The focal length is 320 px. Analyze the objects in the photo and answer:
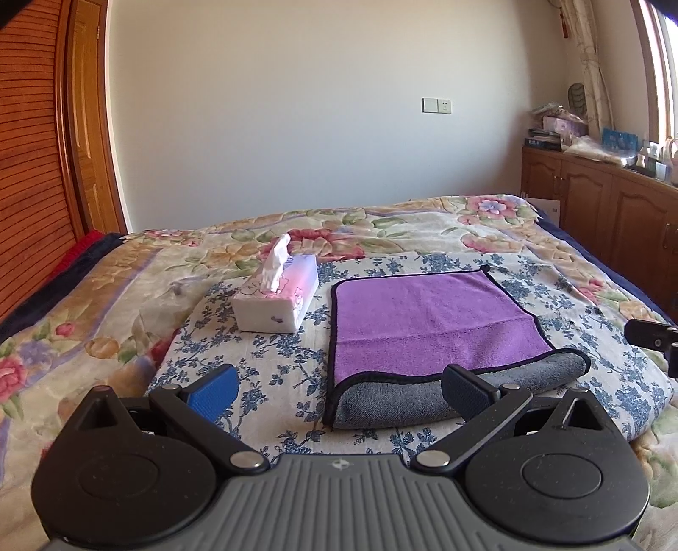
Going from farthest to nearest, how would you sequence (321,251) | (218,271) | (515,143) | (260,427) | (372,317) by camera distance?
1. (515,143)
2. (321,251)
3. (218,271)
4. (372,317)
5. (260,427)

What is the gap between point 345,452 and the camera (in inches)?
9.63

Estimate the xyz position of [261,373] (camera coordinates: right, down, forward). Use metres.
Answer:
(-0.092, 0.091, 0.343)

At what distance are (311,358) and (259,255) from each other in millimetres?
453

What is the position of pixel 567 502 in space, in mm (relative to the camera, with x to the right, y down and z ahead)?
(43, 40, 38)

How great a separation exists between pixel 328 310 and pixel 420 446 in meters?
0.259

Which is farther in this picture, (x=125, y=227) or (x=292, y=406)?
(x=125, y=227)

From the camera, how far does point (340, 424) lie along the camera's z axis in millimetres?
255

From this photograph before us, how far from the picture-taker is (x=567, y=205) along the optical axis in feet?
4.119

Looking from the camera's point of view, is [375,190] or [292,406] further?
[375,190]

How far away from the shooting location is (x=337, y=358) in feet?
1.159

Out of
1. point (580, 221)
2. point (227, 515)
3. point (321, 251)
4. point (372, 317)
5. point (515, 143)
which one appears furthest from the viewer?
point (515, 143)

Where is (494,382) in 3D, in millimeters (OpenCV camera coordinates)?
(151, 88, 280)

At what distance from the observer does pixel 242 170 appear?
5.101 feet

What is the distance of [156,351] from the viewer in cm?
42.2

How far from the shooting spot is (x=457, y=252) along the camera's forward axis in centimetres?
61.4

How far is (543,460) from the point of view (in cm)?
5.2

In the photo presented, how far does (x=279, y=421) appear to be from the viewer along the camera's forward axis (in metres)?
0.279

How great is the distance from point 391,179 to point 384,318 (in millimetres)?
1395

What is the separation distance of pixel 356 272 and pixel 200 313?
283 mm

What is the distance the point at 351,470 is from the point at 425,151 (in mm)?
1773

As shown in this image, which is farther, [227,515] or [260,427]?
[260,427]

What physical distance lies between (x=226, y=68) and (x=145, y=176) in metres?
0.768
